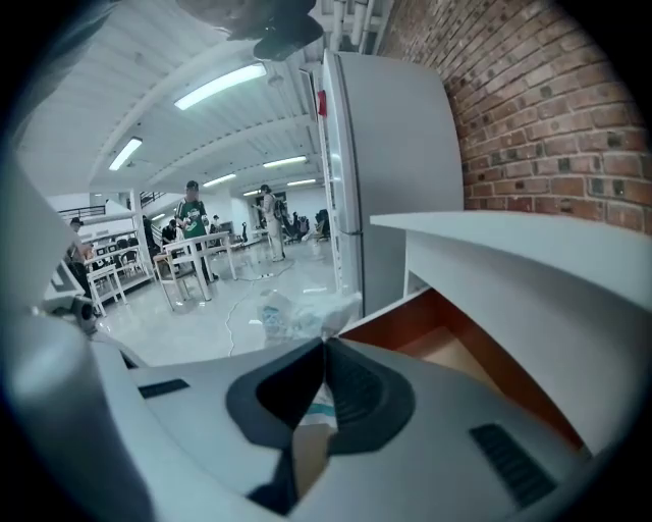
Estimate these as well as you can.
What's the distance from my viewpoint to the point at 280,243 (m)? Digits only.
Answer: 3.20
How far back from the lens is the point at 343,119 (m)? Digits only.
Answer: 0.42
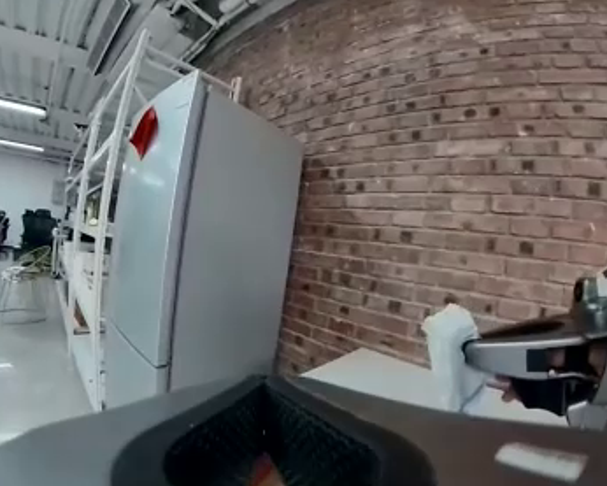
What's the distance from my viewpoint to the point at 172,281 (m)? Digits only.
Answer: 0.63
How far back from the lens is the point at 325,246 (m)? Digits only.
Answer: 1.04
